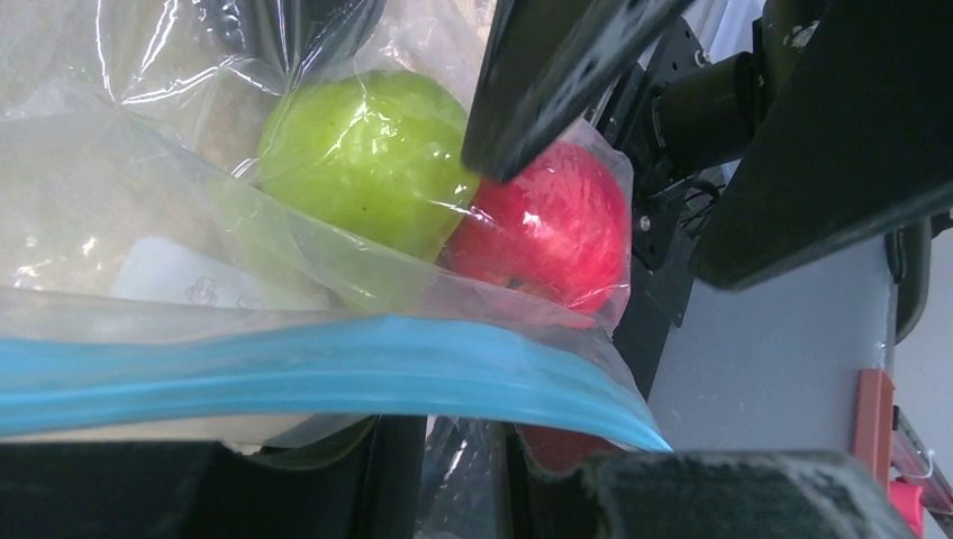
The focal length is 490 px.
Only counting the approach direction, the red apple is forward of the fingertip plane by 2 in.
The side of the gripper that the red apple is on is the right.
